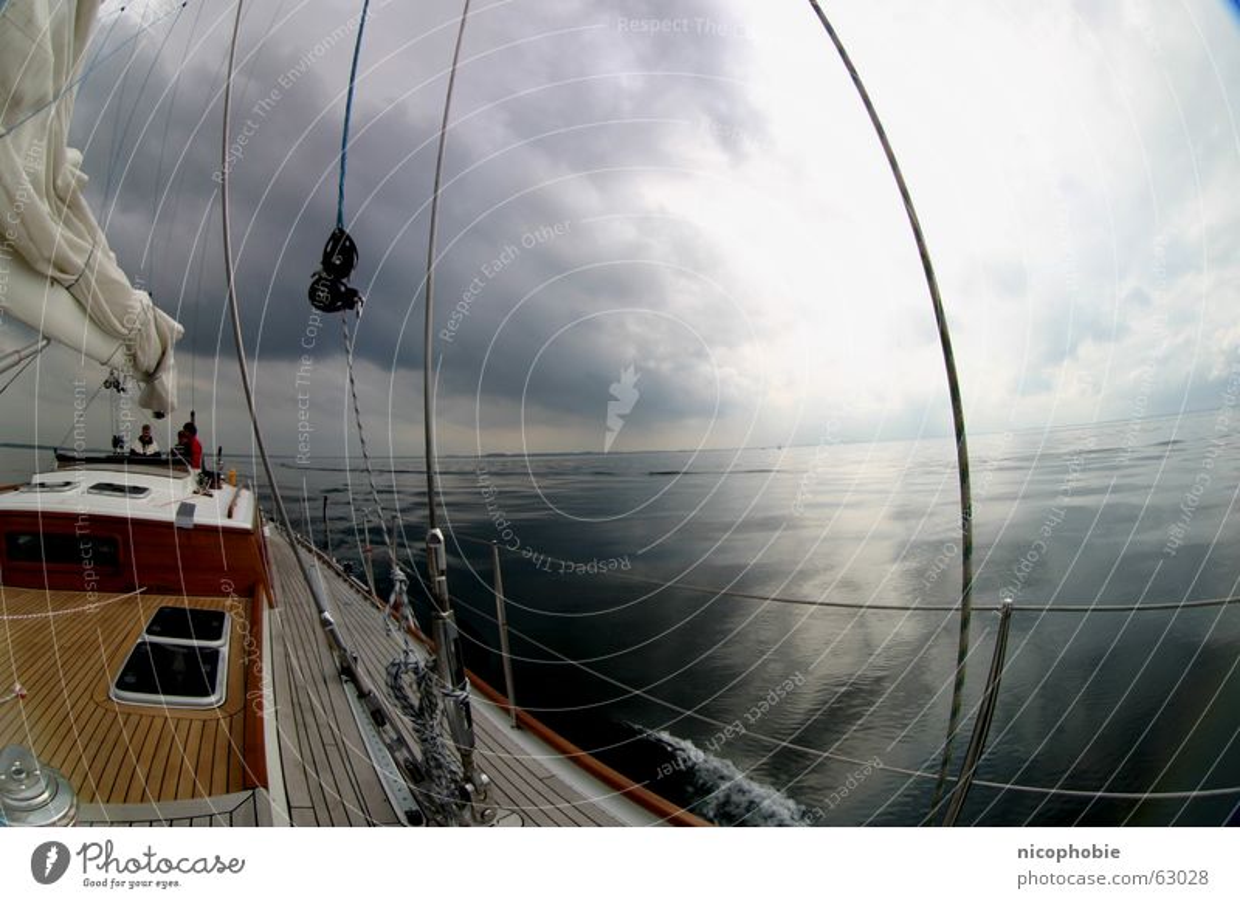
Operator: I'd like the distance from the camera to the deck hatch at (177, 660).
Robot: about 258.2 cm
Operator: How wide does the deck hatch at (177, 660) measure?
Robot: about 62.0 cm
